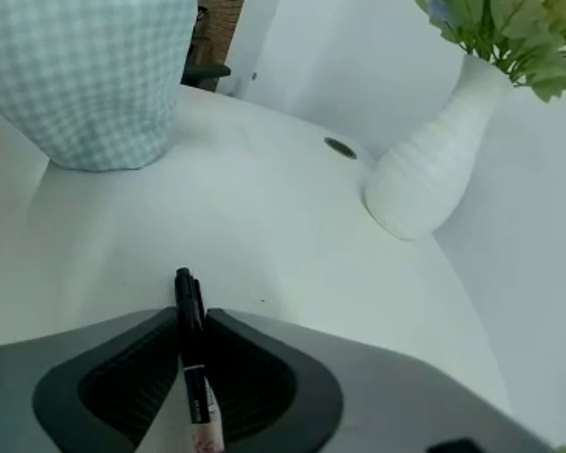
1. Tell me the distance from the viewpoint to the spot at pixel column 87, row 345. In cm, please. Round it.
6 cm.
2. Tell me the distance from the viewpoint to the spot at pixel column 387, row 339. In cm, please. Round it.
17 cm.
3. Tell me the distance from the viewpoint to the spot at pixel column 3, row 283. In cm, please. Round it.
6 cm.
4. Tell me the distance from the viewpoint to the spot at pixel column 105, row 198. In cm, please. Round it.
13 cm.
5. Tell me the distance from the viewpoint to the spot at pixel column 268, row 33. In cm, please. Round it.
62 cm.
